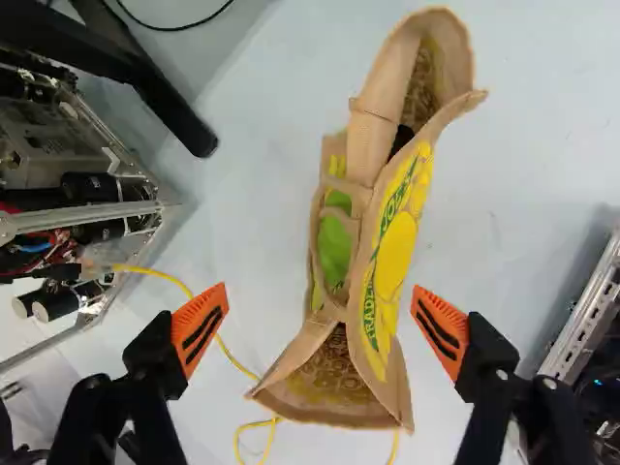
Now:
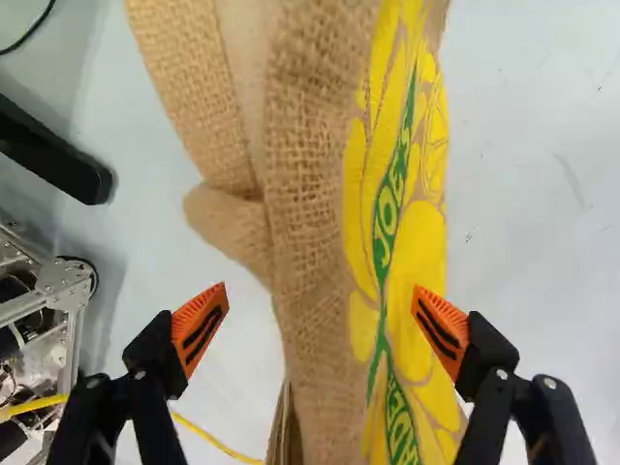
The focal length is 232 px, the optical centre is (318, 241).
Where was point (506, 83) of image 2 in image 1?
[470, 164]
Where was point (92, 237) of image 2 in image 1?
[182, 177]
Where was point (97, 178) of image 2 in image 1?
[210, 139]
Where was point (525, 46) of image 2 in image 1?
[486, 147]
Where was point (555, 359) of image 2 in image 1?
hidden
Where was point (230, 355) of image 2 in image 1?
[252, 285]
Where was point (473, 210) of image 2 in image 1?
[435, 230]
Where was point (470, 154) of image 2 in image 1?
[441, 197]
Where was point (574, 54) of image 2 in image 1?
[512, 159]
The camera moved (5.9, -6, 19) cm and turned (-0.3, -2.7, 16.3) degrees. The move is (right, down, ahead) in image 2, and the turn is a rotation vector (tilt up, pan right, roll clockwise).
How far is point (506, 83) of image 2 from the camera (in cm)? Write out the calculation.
Same point in image 1: (470, 164)
Lens distortion: small
With the camera's turn undone = (470, 164) rotated by (0.3, 2.7, -16.3) degrees = (457, 118)
Disparity in x = 457 - 506 = -49 px
Pixels from centre = 457 - 318 = 139 px
Depth = (focal length · move right - pixels from centre · move ahead) / disparity = (232 · 5.9 - 139 · 19) / (-49) = (1368.8 - 2641) / (-49) = -1272.2 / (-49) = 26.0 cm
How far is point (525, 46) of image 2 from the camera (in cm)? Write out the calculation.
Same point in image 1: (486, 147)
Lens distortion: too large to triangulate
Estimated depth ≈ 23.9 cm
